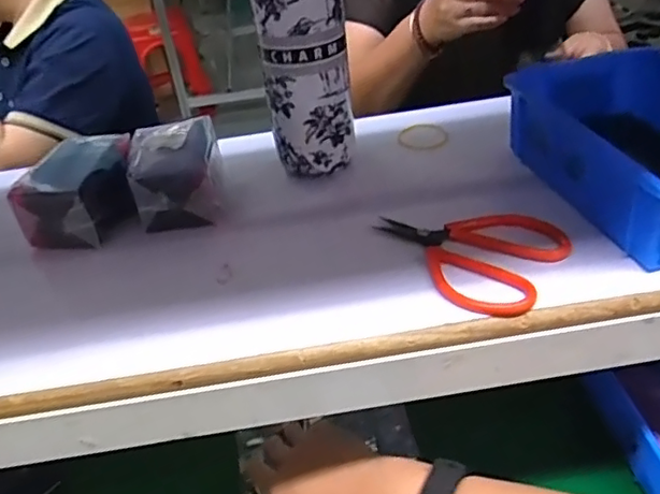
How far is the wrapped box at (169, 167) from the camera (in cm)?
50.0
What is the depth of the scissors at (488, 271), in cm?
42.1
